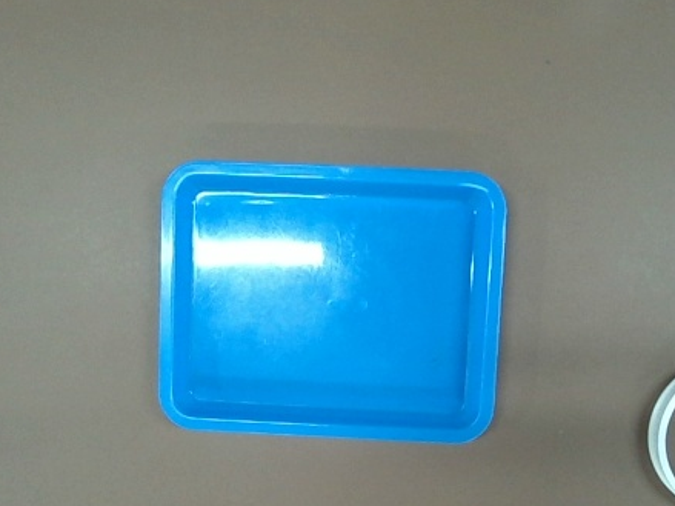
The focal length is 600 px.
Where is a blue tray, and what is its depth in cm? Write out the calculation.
Location: (332, 294)
Endpoints: (161, 293), (499, 309)
Apparent size = √((499 - 161)² + (309 - 293)²) = 338 px
Actual size ≈ 33.4 cm
Depth = focal length · actual size / apparent size = 600 · 33.4 / 338 = 59.3 cm
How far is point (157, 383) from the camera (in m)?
0.62
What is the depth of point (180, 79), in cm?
59.4
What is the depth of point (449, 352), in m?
0.61
